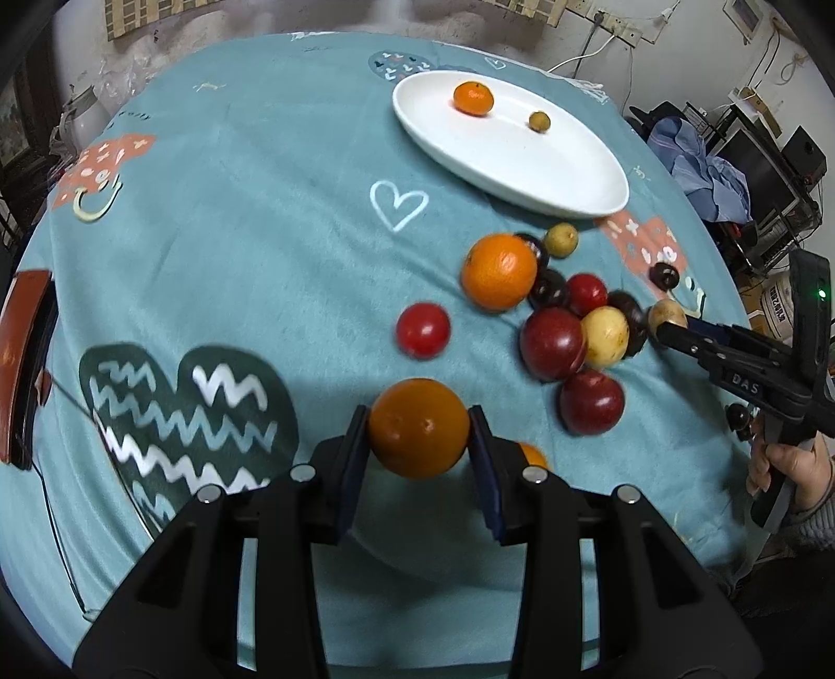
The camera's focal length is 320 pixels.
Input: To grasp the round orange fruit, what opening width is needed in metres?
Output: 0.034 meters
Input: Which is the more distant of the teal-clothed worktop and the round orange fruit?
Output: The teal-clothed worktop
